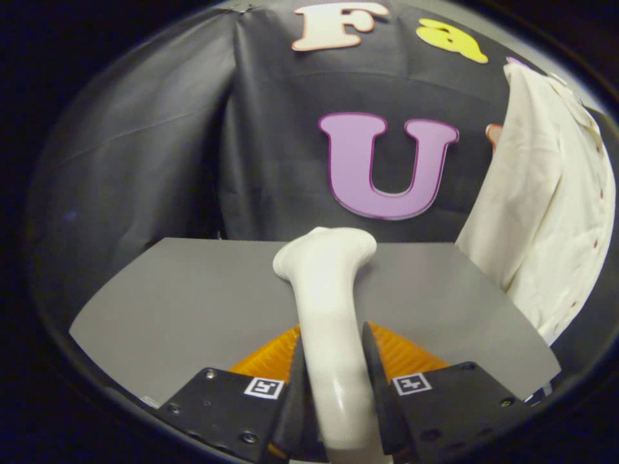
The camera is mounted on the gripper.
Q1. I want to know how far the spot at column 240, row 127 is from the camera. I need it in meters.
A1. That's 0.380 meters.

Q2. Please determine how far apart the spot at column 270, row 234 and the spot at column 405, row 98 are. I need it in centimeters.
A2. About 49.4 centimeters.

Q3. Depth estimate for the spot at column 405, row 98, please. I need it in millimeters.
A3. Somewhere near 352 millimeters.

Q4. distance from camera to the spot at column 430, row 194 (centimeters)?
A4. I'd say 45.1 centimeters.

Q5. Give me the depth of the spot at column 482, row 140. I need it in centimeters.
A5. The camera is 34.5 centimeters from the spot at column 482, row 140.

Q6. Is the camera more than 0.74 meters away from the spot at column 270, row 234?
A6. Nope.

